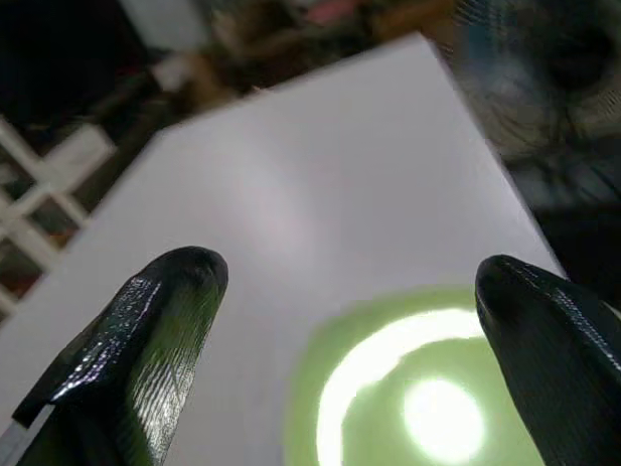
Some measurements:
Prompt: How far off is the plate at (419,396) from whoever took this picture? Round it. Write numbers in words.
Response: twenty-six centimetres

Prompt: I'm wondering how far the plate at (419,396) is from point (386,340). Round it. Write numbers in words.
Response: five centimetres

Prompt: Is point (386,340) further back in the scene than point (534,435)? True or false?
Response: true

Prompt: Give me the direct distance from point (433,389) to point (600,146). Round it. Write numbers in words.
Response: eighty-nine centimetres

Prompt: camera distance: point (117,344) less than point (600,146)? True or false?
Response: true

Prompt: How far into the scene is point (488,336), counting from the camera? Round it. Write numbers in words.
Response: ten centimetres

